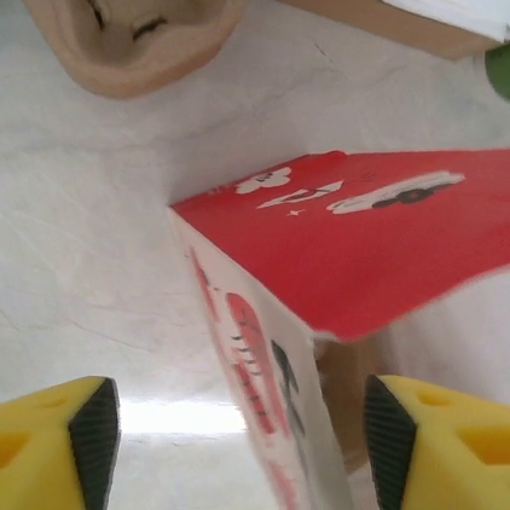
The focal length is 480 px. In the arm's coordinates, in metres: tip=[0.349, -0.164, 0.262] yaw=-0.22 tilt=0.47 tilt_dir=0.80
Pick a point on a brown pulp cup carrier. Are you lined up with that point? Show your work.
Brown pulp cup carrier: pixel (135, 7)
Going straight down, the gripper lands at: (148, 252)
Offset right in the image ≈ -0.009 m
Offset up in the image ≈ 0.146 m
Image right, in the arm's axes = (cos(yaw), sin(yaw)) = (cos(-0.22), sin(-0.22)) = (0.976, -0.218)
Image up, in the arm's axes = (-sin(yaw), cos(yaw)) = (0.218, 0.976)
Move = offset right · image right + offset up · image up = -0.009 · (0.976, -0.218) + 0.146 · (0.218, 0.976) = (0.023, 0.144) m
Target = tip + move = (0.349, -0.164) + (0.023, 0.144) = (0.372, -0.020) m
Distance to move = √(0.023² + 0.144²) = 0.146 m
Lined up (within 0.02 m)? 0.146 ≥ 0.02, so no
